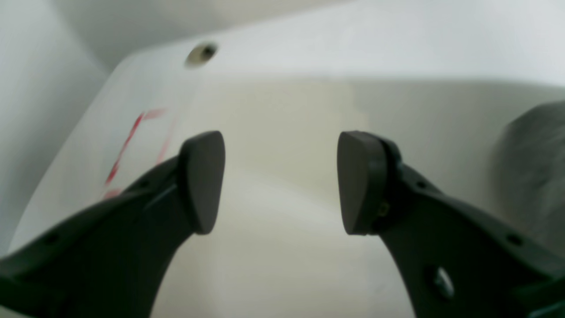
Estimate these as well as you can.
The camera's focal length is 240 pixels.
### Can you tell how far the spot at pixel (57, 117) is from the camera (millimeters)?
about 561 mm

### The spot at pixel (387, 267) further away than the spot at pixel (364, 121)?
no

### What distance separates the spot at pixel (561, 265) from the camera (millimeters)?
about 45 mm

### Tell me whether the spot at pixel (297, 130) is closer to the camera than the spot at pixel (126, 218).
no

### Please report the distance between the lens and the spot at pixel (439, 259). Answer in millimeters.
about 65 mm

